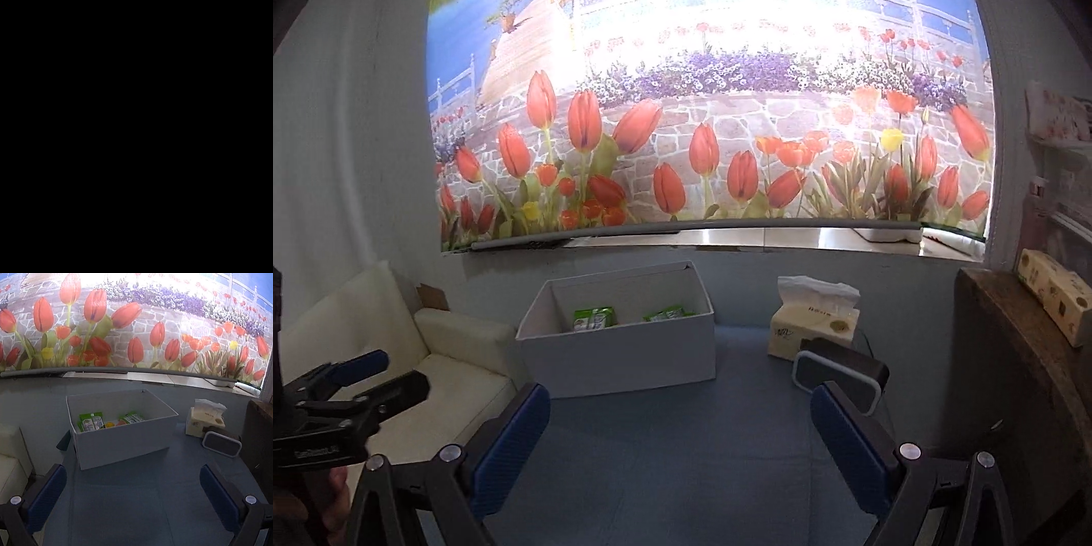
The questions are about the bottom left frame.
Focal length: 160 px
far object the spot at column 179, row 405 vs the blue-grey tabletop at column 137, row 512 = The spot at column 179, row 405
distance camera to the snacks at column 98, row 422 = 51.1 cm
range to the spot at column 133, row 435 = 40.6 cm
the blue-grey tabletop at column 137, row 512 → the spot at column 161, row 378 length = 55.1 cm
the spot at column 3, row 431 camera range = 61.3 cm
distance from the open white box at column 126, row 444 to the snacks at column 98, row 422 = 14.9 cm
